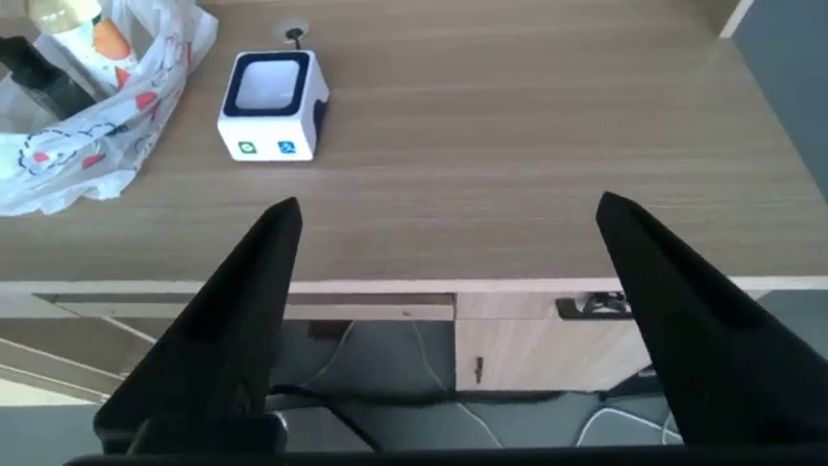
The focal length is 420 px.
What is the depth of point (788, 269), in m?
0.391
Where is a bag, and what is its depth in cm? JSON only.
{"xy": [70, 159], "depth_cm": 45.0}
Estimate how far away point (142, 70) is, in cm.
49.0
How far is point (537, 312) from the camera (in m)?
0.524
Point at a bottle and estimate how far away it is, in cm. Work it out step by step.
Pixel: (44, 82)
Opposite edges: (27, 93), (52, 64)
Size in the image = sqrt((52 - 27)**2 + (93 - 64)**2) = 38 px
Actual size ~ 3.8 cm
Distance = focal length * actual size / size in the image = 420 * 3.8 / 38 = 42.0 cm
